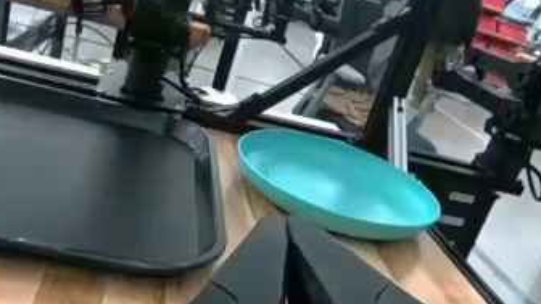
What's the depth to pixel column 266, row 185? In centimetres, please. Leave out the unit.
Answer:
55.7
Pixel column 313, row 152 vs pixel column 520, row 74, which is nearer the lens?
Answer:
pixel column 313, row 152
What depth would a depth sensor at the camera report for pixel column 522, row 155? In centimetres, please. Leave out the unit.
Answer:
84.8
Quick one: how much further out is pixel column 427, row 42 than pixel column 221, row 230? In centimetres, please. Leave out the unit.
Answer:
30.8
